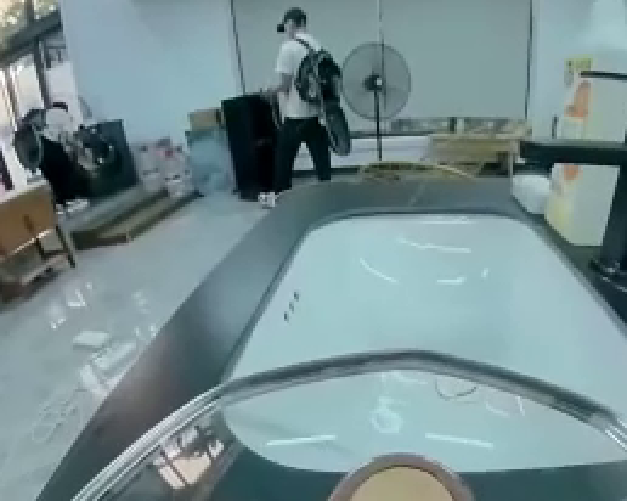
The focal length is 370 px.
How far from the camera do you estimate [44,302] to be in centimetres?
246.2

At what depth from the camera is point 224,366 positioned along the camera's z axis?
25.9 centimetres

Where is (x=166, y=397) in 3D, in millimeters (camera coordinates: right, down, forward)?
(-104, 96, 233)

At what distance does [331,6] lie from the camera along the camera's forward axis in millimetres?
4175

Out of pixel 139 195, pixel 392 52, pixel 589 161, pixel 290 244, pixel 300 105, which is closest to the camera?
pixel 589 161

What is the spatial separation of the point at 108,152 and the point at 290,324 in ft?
16.322

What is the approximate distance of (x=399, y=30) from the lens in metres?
4.134

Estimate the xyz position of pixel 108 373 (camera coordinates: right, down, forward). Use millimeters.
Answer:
(-980, 530, 1576)

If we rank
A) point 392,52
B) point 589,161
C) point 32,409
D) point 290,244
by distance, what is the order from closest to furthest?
1. point 589,161
2. point 290,244
3. point 32,409
4. point 392,52

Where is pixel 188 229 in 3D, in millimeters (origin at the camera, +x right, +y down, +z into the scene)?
(-1135, -208, 3373)

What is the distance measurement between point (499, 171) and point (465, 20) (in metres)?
1.854

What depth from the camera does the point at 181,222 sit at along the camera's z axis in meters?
3.637

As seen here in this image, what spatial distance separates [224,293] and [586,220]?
1.277 ft

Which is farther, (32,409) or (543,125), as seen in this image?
(543,125)

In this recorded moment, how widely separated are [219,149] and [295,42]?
63.22 inches

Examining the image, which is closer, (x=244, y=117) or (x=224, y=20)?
(x=244, y=117)

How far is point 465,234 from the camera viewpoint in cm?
48.0

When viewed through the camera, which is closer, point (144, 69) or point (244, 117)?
point (244, 117)

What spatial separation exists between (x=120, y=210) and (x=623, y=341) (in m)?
4.200

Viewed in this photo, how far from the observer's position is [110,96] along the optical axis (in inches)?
186.26

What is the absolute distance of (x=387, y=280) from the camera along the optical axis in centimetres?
39.5

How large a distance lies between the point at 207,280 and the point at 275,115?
3661mm

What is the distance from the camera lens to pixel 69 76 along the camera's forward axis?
182.24 inches
